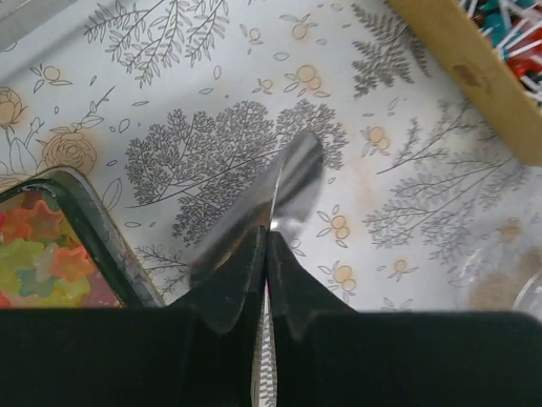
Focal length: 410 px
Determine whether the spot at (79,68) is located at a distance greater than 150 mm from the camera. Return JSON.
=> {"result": true}
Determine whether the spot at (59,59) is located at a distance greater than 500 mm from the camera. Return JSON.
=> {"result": false}
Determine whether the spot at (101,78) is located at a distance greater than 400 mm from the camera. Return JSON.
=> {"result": false}
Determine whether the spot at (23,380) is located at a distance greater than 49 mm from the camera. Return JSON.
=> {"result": false}
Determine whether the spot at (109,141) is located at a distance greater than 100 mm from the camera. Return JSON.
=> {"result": true}
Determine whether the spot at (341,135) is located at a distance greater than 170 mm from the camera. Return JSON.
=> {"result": true}
